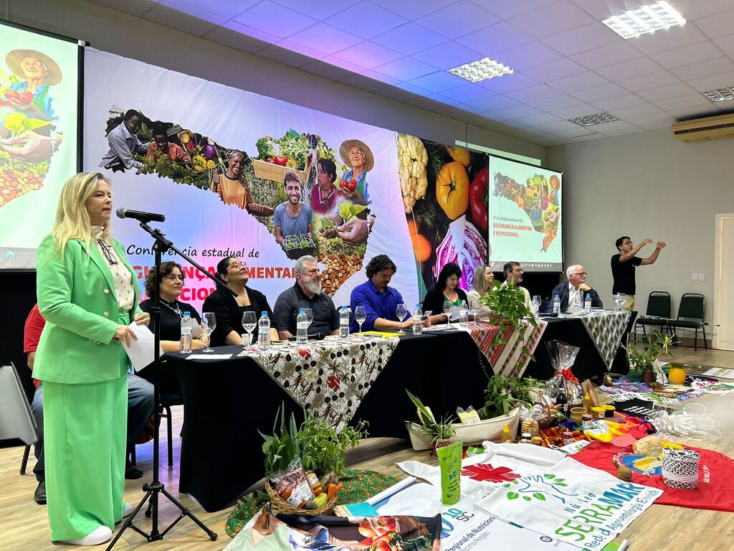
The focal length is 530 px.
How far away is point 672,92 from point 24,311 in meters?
7.73

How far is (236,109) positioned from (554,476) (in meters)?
4.25

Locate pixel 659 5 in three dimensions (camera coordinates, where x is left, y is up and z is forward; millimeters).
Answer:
(-2615, 2410, 4695)

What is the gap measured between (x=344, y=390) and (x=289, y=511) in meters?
0.79

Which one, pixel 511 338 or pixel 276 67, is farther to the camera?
pixel 276 67

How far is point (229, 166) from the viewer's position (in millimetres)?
5094

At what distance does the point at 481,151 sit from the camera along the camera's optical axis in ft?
27.3

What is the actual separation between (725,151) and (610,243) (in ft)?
7.13

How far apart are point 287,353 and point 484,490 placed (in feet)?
3.93

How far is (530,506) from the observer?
2438 millimetres

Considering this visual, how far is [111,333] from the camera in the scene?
210 centimetres

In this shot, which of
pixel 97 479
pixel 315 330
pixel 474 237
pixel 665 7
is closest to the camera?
pixel 97 479

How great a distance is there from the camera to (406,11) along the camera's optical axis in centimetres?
474

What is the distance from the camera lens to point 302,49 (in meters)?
5.61

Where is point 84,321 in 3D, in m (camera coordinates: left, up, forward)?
(1.10, -0.18, 2.04)

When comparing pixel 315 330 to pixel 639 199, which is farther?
pixel 639 199

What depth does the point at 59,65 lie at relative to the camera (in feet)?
13.1

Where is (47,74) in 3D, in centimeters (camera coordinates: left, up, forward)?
(238, 150, 393)

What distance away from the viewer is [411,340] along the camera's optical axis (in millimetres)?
3291

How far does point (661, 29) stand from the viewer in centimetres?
511

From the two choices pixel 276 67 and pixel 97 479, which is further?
pixel 276 67

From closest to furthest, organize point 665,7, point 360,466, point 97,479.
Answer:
point 97,479 → point 360,466 → point 665,7

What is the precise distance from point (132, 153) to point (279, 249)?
170 centimetres
